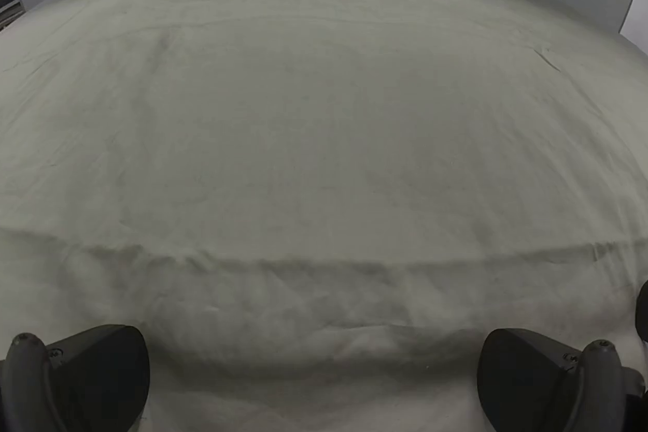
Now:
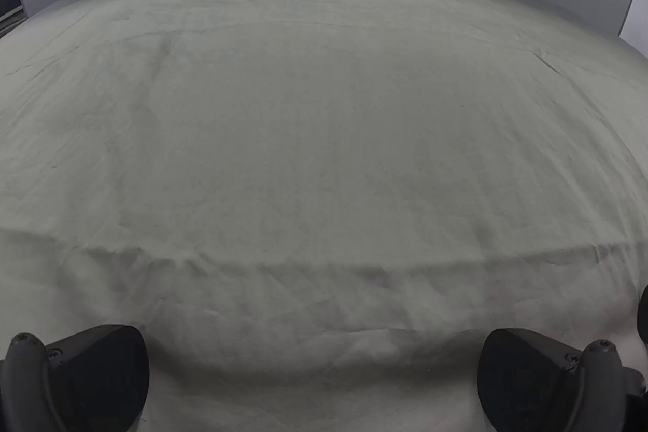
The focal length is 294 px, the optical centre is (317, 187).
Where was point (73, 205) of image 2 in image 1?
[73, 202]
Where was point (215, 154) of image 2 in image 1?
[215, 151]
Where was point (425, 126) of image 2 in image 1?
[425, 123]
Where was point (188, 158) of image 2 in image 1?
[188, 155]
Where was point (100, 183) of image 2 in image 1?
[100, 180]
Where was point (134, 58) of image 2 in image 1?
[133, 53]
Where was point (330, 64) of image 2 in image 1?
[330, 59]
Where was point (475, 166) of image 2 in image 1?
[475, 164]
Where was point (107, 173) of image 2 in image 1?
[107, 170]
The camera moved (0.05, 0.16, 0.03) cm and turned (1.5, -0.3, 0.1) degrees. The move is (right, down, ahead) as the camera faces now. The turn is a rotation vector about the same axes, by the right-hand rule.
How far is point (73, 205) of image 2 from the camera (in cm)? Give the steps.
In image 1: (73, 202)
Lens distortion: too large to triangulate
Estimated depth ≈ 9.4 cm
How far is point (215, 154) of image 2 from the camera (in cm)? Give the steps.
In image 1: (215, 151)
Lens distortion: small
Corrected for the turn = (215, 151) rotated by (-1.5, 0.3, -0.1) degrees = (217, 159)
Parallax in y = 159 - 154 = 5 px, too small to triangulate
Estimated depth ≈ 11.3 cm
